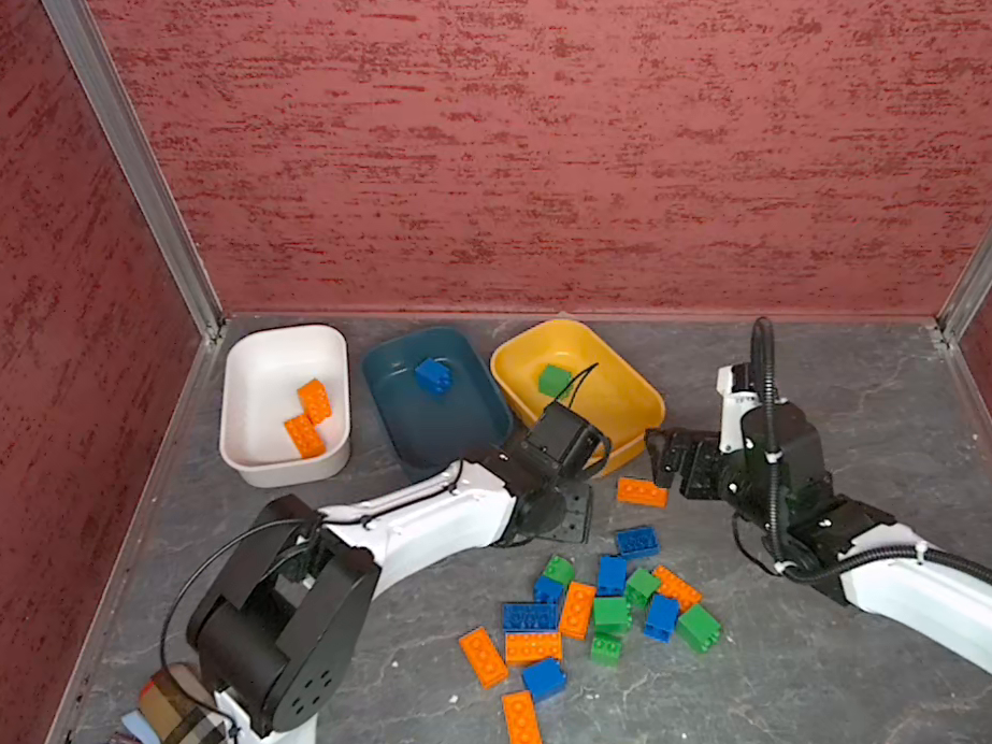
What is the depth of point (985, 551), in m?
0.989
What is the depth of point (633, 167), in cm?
105.1
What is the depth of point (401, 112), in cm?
99.0
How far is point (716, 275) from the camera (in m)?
1.202
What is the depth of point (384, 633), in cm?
92.0
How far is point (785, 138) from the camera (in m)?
1.011
